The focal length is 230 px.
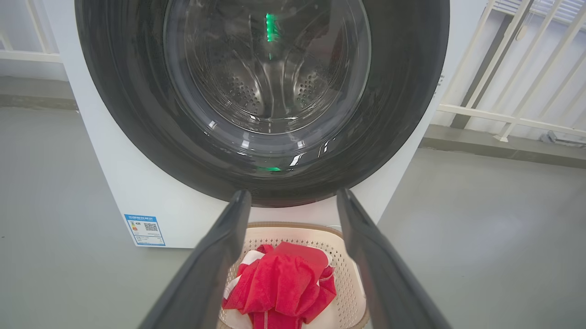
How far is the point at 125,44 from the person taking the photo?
0.29 metres

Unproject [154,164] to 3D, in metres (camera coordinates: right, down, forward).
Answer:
(-0.262, 0.012, 0.415)

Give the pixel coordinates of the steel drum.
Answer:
(270, 86)

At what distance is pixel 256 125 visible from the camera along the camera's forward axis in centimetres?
41.7

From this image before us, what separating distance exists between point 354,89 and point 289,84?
108mm

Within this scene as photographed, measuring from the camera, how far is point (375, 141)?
373mm

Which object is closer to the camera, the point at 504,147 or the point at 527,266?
the point at 527,266

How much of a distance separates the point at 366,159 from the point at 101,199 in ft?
2.60

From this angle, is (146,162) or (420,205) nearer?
(146,162)

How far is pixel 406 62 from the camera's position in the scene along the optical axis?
311 millimetres

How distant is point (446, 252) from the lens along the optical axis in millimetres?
700

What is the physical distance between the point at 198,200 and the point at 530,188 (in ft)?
5.16

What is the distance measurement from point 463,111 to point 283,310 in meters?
1.66

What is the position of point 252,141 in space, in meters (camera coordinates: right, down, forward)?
(-0.077, -0.031, 0.422)

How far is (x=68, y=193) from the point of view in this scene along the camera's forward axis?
2.221ft

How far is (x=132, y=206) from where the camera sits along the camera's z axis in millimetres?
473

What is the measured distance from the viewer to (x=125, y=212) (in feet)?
1.58

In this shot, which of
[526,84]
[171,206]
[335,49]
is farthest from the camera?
[526,84]
